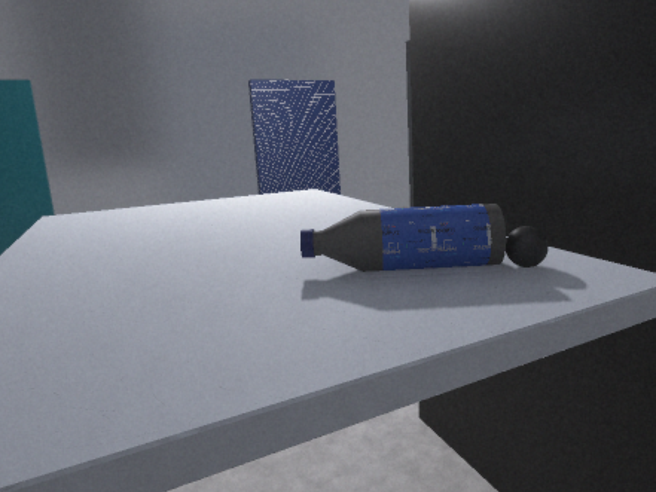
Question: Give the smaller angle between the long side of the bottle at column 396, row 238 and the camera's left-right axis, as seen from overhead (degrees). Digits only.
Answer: 3

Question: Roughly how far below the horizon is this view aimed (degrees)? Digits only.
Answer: 14

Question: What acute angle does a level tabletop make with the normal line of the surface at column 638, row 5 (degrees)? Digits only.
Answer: 0

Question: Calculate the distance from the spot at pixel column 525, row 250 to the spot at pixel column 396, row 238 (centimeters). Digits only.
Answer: 13

